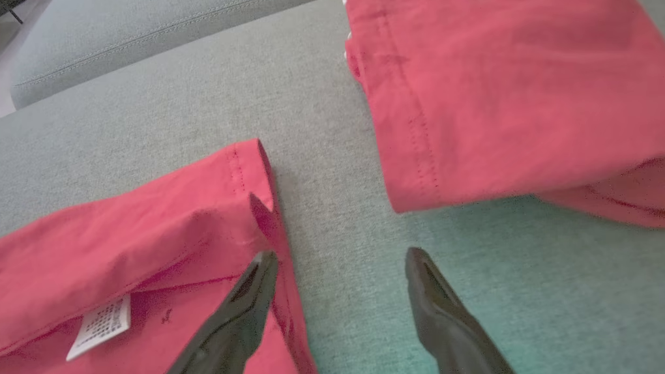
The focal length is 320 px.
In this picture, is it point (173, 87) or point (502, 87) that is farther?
point (173, 87)

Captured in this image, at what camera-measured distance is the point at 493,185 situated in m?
0.109

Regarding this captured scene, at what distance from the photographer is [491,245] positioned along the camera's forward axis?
0.136 m

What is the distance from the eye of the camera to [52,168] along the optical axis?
0.233m

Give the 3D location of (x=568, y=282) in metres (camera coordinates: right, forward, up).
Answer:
(0.091, 0.121, -0.037)

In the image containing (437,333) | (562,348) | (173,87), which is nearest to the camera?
(437,333)

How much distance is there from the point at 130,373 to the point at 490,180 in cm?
15.4

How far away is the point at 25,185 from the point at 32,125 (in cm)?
9.4

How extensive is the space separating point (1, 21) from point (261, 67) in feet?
9.575

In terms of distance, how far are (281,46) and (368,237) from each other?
18.3 cm

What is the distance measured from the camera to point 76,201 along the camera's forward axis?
0.202m

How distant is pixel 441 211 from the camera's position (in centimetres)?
14.9

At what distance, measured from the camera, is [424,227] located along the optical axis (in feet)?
0.477

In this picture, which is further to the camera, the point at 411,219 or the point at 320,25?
the point at 320,25

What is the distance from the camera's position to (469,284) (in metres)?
0.128

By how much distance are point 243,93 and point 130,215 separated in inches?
4.36

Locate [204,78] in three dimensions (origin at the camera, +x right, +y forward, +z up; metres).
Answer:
(-0.100, 0.257, 0.084)

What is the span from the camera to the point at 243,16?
46.2 cm

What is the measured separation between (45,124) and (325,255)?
0.298 metres

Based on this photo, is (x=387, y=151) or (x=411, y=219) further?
(x=411, y=219)

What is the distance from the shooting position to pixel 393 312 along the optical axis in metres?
0.127

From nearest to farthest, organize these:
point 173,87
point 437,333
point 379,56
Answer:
point 437,333 < point 379,56 < point 173,87

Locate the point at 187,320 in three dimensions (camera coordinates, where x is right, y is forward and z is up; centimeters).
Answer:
(-6.1, 13.4, -5.7)
